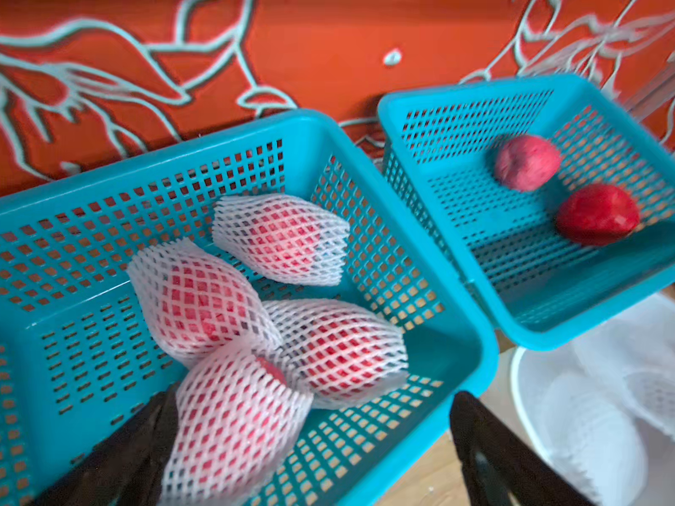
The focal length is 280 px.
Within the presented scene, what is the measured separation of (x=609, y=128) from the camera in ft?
1.35

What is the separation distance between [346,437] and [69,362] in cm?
23.9

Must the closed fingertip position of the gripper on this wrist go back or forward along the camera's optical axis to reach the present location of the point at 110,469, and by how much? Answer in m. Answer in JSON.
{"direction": "back", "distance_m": 0.032}

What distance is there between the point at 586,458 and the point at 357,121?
355 mm

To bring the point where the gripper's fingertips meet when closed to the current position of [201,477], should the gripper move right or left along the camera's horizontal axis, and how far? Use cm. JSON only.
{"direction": "left", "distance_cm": 7.4}

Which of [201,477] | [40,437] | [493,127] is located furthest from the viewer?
[493,127]

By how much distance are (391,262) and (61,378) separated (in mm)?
299

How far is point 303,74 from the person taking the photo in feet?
0.89

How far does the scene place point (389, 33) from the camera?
0.27m

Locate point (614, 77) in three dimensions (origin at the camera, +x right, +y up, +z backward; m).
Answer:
(0.448, 0.269, -0.489)

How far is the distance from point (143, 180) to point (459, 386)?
10.61 inches

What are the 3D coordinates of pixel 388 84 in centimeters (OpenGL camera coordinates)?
(5.6, 17.9, -32.1)

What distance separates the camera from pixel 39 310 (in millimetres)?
227

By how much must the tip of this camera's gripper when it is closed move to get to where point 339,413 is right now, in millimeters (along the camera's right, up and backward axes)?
(8, -73, -137)

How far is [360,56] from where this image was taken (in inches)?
11.01

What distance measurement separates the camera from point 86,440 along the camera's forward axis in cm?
21.2

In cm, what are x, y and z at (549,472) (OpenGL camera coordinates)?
(4.7, -4.6, -6.8)

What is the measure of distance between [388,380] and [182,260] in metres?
0.18

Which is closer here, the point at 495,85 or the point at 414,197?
the point at 414,197

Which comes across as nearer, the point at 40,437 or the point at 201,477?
the point at 201,477

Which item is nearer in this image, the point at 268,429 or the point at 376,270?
the point at 268,429

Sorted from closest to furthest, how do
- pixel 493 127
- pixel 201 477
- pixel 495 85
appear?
1. pixel 201 477
2. pixel 495 85
3. pixel 493 127

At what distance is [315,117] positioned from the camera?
0.27 meters

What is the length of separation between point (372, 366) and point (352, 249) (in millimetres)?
119

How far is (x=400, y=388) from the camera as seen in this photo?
0.22 metres

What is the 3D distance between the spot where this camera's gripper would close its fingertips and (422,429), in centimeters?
11.3

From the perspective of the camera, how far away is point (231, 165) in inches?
9.94
